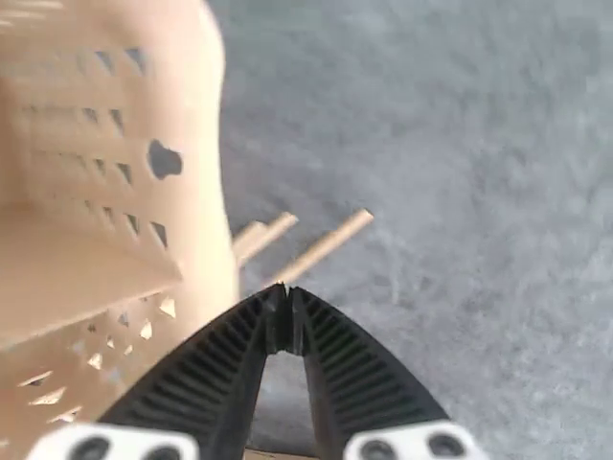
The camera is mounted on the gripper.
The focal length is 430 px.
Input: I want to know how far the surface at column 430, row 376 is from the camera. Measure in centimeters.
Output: 24.3 cm
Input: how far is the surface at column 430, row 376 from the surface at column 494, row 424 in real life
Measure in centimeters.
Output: 5.0 cm
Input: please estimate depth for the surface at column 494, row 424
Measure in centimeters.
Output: 25.1 cm
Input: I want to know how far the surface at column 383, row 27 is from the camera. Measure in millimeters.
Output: 189 mm
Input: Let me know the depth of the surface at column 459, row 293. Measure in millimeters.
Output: 227 mm
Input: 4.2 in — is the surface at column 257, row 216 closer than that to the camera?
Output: No
